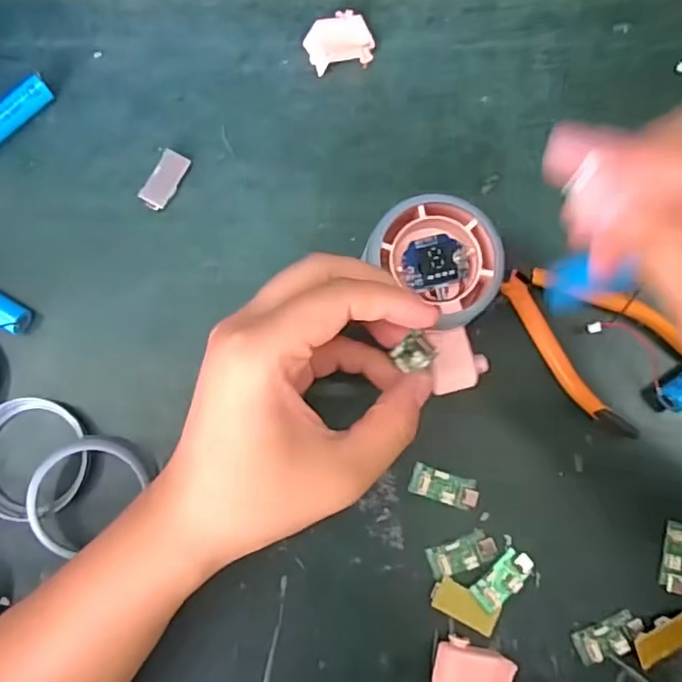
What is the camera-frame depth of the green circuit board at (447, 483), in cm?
28.5
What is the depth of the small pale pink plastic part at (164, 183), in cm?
30.8
